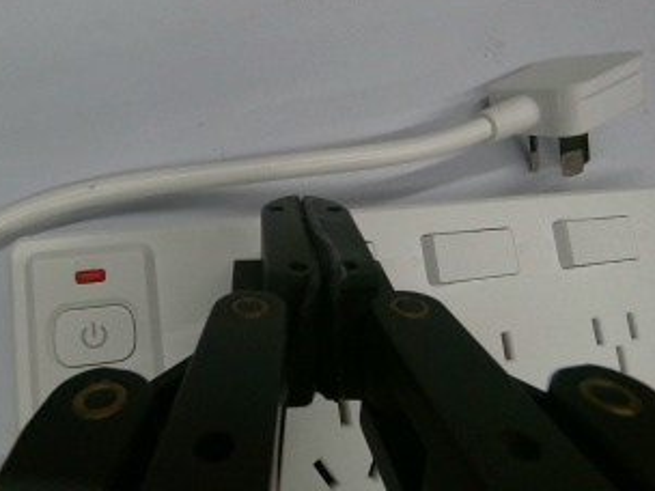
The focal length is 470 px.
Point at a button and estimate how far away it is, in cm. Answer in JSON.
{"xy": [93, 330], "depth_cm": 10.7}
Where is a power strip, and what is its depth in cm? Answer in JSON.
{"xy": [578, 278], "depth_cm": 13.7}
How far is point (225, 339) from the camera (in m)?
0.067
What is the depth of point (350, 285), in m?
0.077
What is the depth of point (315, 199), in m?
0.107
